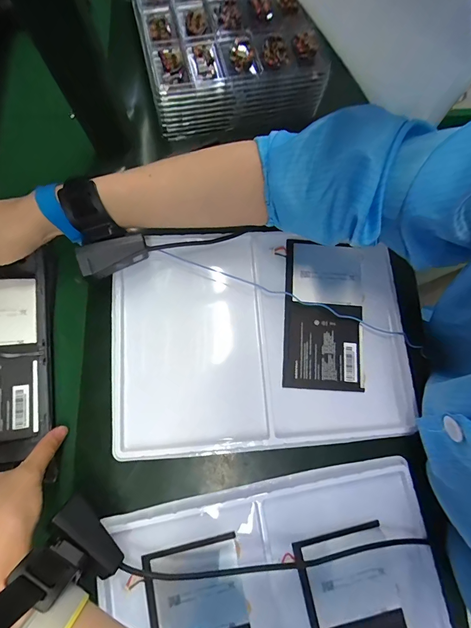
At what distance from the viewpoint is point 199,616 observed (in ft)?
0.984

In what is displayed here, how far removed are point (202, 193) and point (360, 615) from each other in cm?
42.9

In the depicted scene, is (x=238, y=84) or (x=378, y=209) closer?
(x=378, y=209)

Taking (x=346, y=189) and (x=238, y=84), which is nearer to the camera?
(x=346, y=189)

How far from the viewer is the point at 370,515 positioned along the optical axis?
33.2cm

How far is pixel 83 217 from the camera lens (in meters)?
0.296

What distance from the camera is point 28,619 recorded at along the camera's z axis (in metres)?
0.205

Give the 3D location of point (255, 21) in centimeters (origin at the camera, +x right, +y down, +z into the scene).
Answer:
(2.4, -34.3, 37.5)

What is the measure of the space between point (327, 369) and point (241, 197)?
0.204 m

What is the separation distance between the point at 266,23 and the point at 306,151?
0.238m

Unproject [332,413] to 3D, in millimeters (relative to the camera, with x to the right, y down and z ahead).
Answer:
(104, 107, 345)

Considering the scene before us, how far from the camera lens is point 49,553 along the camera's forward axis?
0.763 ft

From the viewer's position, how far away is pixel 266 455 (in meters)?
0.339

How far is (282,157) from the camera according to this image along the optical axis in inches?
10.34

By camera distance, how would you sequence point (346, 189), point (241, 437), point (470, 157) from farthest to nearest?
1. point (241, 437)
2. point (346, 189)
3. point (470, 157)

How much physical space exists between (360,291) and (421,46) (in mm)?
232

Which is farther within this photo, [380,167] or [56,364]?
[56,364]

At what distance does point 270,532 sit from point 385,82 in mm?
424

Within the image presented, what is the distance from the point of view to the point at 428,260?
11.02 inches

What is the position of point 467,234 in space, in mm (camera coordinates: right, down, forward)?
(170, -58, 235)

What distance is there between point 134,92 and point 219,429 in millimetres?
429

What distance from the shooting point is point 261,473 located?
1.092 ft

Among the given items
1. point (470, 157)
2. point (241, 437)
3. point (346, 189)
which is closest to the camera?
point (470, 157)
